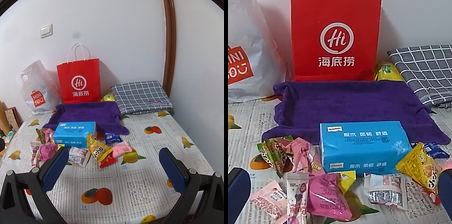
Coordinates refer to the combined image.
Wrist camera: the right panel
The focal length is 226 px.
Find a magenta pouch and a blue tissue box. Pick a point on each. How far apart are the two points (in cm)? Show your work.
Magenta pouch: at (329, 194), depth ~ 28.8 cm
Blue tissue box: at (361, 146), depth ~ 36.9 cm
Gap across the image ~ 7.1 cm
Depth gap = 36.9 - 28.8 = 8.1 cm
Straight-line distance = sqrt(gap across the image**2 + depth gap**2) = sqrt(7.1**2 + 8.1**2) = 10.8 cm
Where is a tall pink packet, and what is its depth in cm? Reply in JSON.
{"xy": [299, 212], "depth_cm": 26.6}
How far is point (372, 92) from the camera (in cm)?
62.4
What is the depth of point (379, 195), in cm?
33.7
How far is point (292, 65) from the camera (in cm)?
67.9
